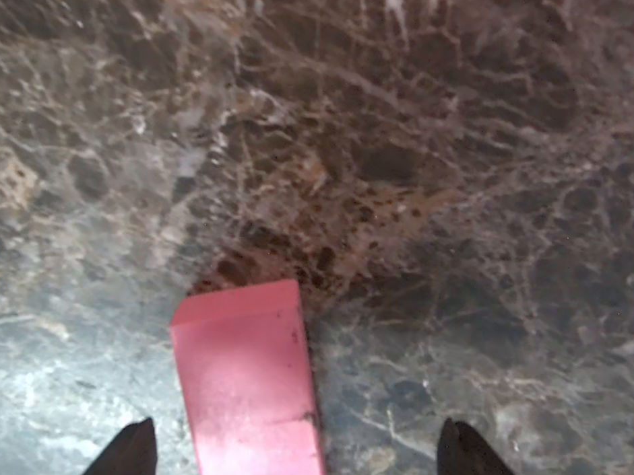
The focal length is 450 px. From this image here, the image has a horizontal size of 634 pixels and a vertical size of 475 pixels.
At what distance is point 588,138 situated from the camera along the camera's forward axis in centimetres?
10.9

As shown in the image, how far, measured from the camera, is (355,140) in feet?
0.346

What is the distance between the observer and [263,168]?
0.105m

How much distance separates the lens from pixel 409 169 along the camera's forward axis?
0.355 feet

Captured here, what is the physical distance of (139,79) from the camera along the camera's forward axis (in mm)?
98

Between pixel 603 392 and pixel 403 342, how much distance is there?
0.182 feet

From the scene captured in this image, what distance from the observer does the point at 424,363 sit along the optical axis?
0.123m

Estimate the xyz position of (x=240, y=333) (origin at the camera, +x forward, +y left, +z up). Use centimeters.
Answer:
(10.0, 1.7, -1.9)

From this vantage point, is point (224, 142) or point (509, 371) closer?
point (224, 142)

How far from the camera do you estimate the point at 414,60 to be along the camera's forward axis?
101mm

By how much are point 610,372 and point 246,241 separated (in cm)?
10.0

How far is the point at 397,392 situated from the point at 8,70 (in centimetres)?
11.9

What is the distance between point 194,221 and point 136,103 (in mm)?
29

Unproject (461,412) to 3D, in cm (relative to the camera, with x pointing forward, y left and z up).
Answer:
(12.7, -3.8, -4.2)

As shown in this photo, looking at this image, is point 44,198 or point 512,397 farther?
point 512,397

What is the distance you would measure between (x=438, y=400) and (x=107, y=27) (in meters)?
0.118

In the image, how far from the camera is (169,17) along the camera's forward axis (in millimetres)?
95

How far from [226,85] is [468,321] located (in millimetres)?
81

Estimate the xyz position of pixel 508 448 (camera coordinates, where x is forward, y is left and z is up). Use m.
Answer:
(0.131, -0.051, -0.052)

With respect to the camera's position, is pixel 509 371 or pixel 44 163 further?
pixel 509 371

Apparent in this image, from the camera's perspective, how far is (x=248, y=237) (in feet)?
0.360
